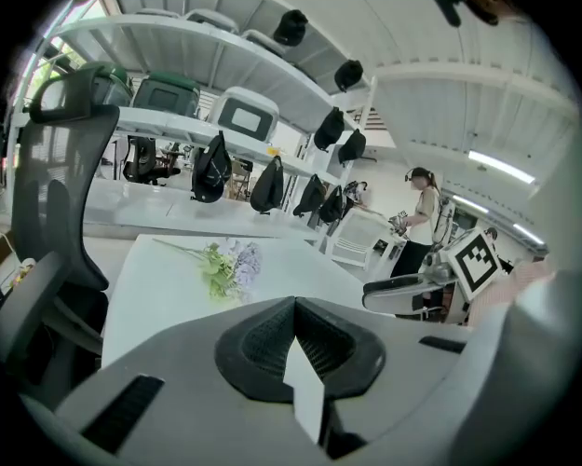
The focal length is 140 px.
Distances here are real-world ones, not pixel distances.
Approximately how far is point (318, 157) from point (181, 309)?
1.390 metres

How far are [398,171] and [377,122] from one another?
4.828 feet

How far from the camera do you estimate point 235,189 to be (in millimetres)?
2696

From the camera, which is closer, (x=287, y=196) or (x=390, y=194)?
(x=287, y=196)

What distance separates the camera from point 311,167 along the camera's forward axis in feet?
2.390

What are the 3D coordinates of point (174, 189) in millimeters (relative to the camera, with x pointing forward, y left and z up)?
(830, 851, 313)

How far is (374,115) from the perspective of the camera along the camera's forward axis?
8.858 ft

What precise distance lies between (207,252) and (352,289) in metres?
0.421

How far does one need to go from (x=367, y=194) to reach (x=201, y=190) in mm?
4439

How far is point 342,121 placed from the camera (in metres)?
0.607

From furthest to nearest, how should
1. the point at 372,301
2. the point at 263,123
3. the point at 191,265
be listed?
the point at 263,123 → the point at 191,265 → the point at 372,301

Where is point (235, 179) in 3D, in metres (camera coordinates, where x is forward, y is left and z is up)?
(2.528, 1.088, 1.042)

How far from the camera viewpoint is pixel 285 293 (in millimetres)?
319

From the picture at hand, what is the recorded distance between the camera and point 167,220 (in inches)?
18.26

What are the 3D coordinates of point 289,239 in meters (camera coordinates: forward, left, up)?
(0.632, 0.008, -0.032)

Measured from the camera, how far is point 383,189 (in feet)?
11.663

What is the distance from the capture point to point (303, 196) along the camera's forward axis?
28.67 inches

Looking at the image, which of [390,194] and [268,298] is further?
[390,194]

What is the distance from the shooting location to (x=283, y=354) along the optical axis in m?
0.083

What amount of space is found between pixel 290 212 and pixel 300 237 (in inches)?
21.58

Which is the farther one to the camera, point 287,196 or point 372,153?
point 372,153

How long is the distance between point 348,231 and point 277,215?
23.87 inches

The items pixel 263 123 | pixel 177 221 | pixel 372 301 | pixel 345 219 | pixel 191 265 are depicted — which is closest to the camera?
pixel 372 301
